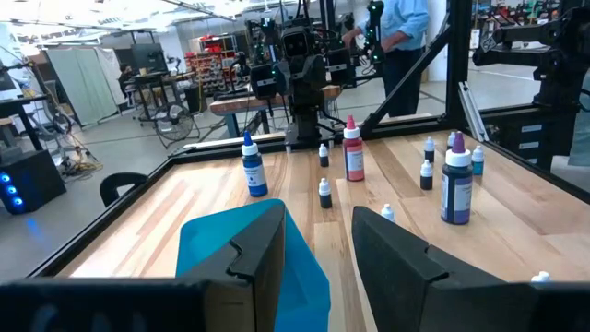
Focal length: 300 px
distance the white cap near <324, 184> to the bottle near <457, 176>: 0.190 m
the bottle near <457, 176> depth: 0.368 m
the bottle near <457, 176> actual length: 0.121 m
